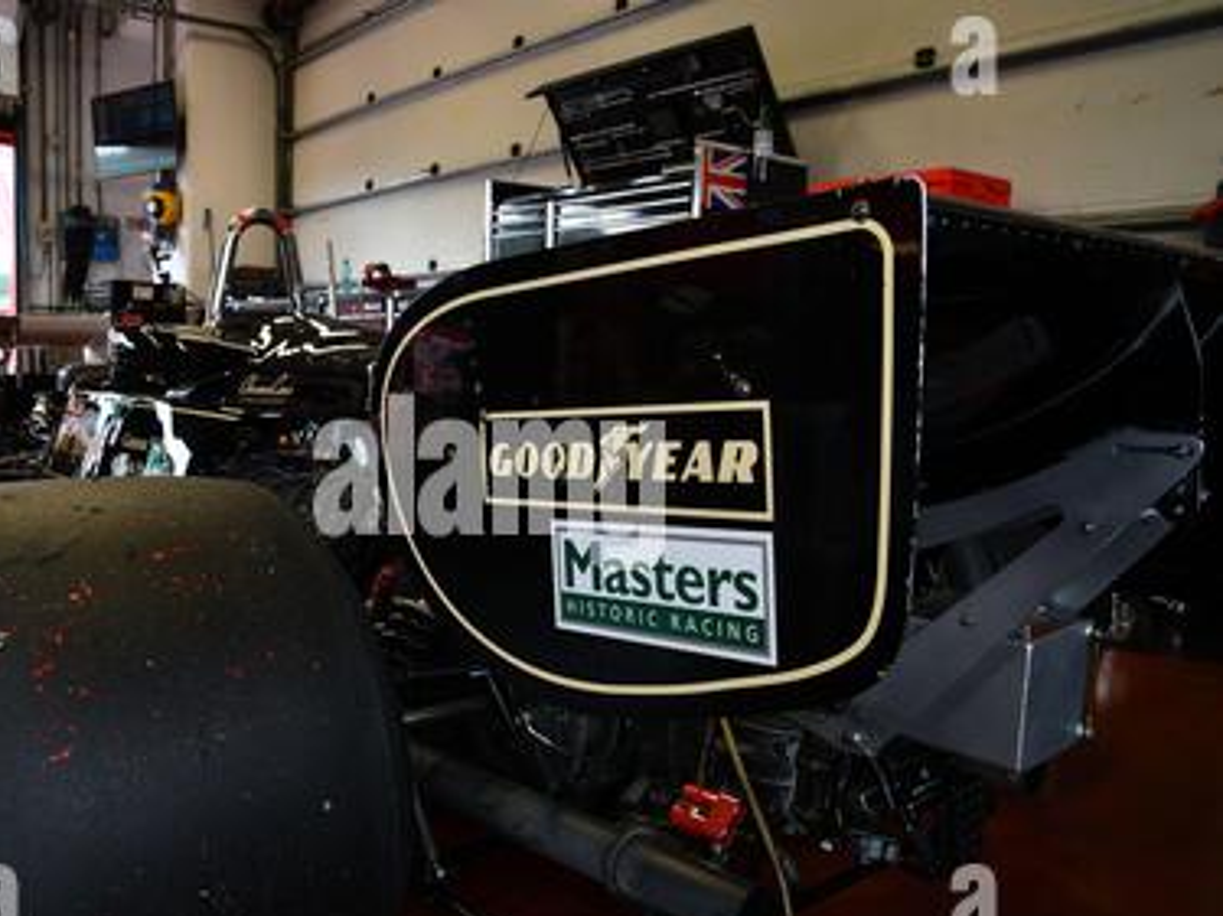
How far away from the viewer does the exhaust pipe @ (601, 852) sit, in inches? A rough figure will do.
45 in
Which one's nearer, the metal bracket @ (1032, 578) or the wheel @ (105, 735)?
the wheel
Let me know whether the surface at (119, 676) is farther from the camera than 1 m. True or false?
false
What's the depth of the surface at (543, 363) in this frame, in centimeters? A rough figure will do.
100 cm
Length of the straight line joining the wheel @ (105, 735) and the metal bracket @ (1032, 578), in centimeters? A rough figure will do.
71 cm
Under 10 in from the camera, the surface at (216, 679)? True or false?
false
